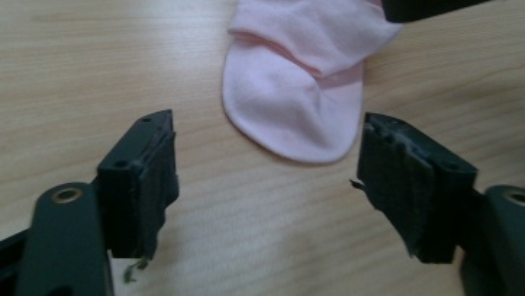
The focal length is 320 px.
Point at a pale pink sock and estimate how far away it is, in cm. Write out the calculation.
Location: (308, 31)
Edges: (235, 40), (362, 84)
Size in pixels = sqrt((362 - 235)^2 + (84 - 40)^2) = 134 px
Physical size: about 7.6 cm
Depth = focal length * physical size / size in pixels = 320 * 7.6 / 134 = 18.1 cm
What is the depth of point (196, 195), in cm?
12.7
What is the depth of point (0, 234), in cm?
10.8
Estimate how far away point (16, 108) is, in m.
0.14
